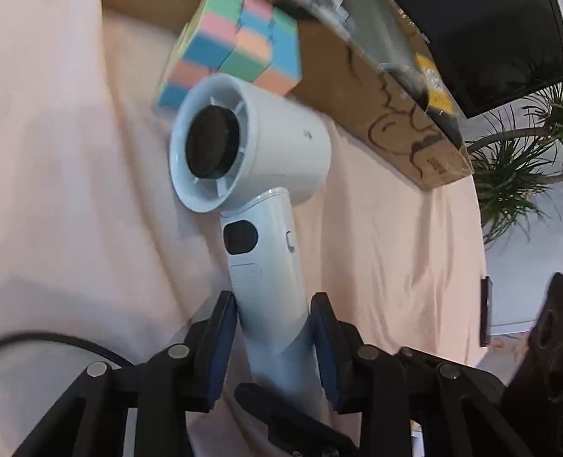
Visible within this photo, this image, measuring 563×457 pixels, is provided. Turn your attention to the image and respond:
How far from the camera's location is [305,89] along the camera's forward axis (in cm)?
20.1

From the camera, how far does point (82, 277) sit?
0.093 m

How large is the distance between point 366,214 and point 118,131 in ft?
0.649

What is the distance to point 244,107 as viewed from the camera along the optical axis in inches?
3.81

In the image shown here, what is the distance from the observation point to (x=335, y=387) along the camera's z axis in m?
0.071

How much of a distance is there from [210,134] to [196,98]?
0.93 inches

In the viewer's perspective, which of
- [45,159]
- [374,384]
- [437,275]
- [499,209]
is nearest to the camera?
[374,384]

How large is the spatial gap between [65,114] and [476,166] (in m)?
1.578

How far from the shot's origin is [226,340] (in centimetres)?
9.5

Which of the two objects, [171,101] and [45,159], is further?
[171,101]

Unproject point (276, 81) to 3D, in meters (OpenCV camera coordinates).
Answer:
(-0.002, -0.070, 0.121)

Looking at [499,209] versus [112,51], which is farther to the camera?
[499,209]

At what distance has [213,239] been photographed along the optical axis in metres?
0.138

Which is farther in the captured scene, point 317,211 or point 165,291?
point 317,211

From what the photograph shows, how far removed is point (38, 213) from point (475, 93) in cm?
141.3

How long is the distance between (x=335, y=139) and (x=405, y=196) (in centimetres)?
13.0

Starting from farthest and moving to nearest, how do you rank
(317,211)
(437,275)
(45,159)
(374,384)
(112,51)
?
(437,275) → (317,211) → (112,51) → (45,159) → (374,384)

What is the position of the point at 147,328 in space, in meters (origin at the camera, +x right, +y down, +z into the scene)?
(-0.058, 0.044, 0.107)

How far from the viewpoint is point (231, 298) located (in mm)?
116

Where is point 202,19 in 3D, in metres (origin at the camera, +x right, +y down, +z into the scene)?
(-0.033, -0.090, 0.092)

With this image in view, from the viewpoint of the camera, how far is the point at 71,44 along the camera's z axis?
97 millimetres

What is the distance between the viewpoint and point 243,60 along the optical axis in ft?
0.352

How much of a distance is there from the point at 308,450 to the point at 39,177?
158 millimetres
